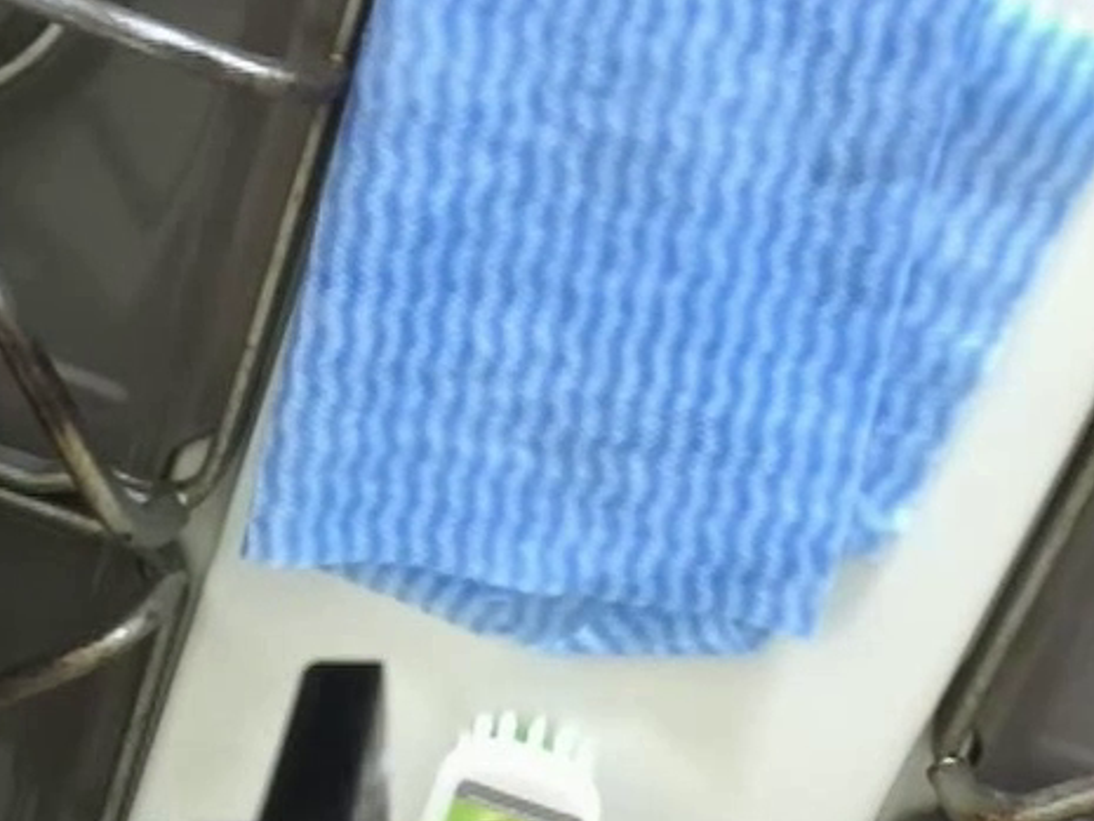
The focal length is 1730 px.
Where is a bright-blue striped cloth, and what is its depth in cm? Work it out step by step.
Pixel: (711, 161)
Edges: (343, 133), (1010, 308)
Apparent size = sqrt((1010 - 343)^2 + (308 - 133)^2) = 690 px
True size: about 14.1 cm
Distance from the camera = focal length * true size / apparent size = 1730 * 14.1 / 690 = 35.4 cm
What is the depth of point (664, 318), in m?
0.356
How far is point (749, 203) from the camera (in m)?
0.348
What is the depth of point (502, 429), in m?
0.367
